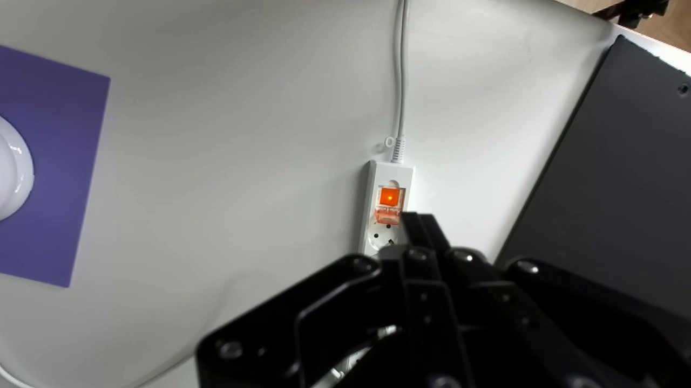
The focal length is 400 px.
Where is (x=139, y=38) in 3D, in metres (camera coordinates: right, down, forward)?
(-0.227, -0.172, 0.433)

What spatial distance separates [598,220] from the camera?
0.52 meters

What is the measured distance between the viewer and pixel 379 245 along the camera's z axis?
0.48 meters

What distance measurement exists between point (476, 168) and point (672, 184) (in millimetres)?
263

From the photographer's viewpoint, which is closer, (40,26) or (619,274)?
(40,26)

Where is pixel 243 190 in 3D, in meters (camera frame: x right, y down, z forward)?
(-0.126, -0.007, 0.477)

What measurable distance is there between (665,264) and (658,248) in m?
0.03

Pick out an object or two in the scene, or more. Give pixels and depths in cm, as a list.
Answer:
- white table [232,134]: 46.3 cm
- purple mat [65,173]: 45.2 cm
- orange switch [389,197]: 46.4 cm

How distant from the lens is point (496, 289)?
0.336 feet

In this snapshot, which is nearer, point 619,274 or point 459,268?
point 459,268

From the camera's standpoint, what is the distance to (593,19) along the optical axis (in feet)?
1.56

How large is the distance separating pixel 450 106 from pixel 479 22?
0.10m

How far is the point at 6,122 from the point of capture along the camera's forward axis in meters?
0.43

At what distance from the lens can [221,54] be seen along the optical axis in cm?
44.4

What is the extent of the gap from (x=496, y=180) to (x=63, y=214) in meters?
0.52

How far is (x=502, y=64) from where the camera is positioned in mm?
477

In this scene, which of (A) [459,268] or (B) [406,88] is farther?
(B) [406,88]

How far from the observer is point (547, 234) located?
0.52 metres
